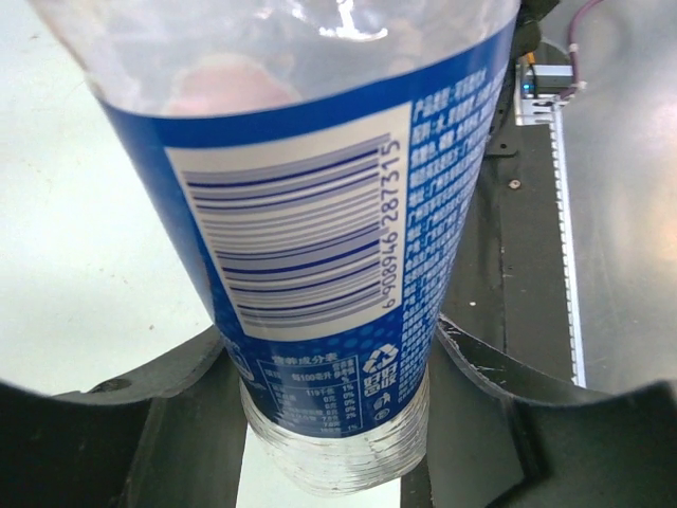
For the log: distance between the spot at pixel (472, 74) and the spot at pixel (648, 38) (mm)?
541
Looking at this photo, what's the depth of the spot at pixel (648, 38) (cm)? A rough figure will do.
45
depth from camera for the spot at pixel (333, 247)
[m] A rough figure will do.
0.07
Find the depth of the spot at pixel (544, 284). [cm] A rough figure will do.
39
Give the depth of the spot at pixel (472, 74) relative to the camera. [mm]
61
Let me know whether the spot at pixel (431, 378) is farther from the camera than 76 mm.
Yes.
